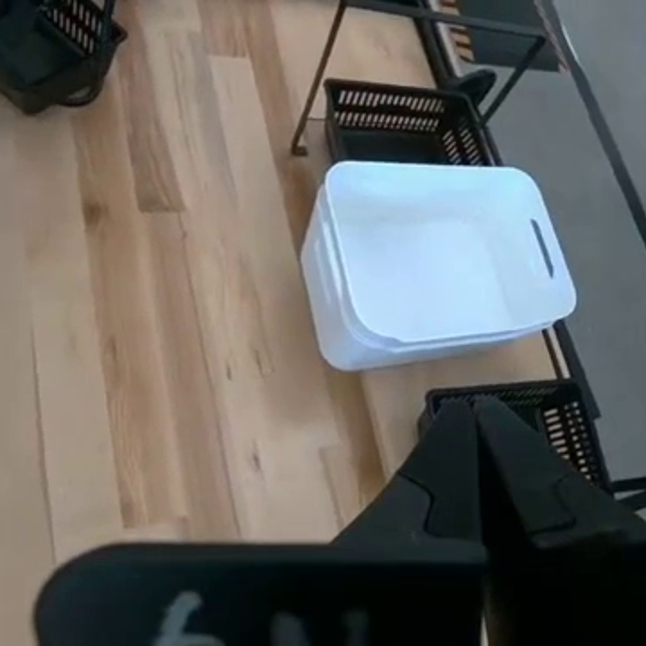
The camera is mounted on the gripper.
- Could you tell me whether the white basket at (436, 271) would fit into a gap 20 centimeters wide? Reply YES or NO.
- YES
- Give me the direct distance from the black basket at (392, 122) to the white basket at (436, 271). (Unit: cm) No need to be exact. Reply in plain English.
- The segment joining the black basket at (392, 122) and the white basket at (436, 271) has a length of 19 centimeters.
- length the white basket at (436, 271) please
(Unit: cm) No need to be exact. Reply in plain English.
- The physical length of the white basket at (436, 271) comes to roughly 21 centimeters.
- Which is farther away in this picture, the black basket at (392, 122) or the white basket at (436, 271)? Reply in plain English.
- Depth comparison of the black basket at (392, 122) and the white basket at (436, 271): the farther is the black basket.
